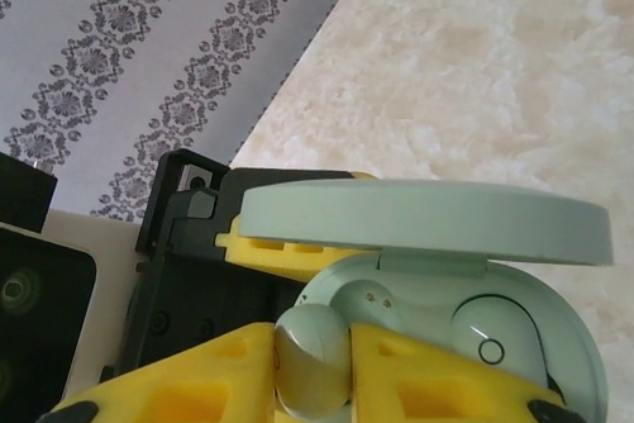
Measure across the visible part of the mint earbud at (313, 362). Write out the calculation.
Real span ≈ 1.9 cm
Opposite edges: (313, 303), (313, 418)
Span in the image = 418 - 303 = 115 px
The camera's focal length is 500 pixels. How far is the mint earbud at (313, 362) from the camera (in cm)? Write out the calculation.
Depth = focal length × real span / span in the image = 500 × 1.9 / 115 = 8.3 cm
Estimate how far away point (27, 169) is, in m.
0.12
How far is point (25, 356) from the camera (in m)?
0.10
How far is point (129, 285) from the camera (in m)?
0.15
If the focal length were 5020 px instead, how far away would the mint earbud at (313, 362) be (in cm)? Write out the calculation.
Depth = focal length × real span / span in the image = 5020 × 1.9 / 115 = 82.9 cm
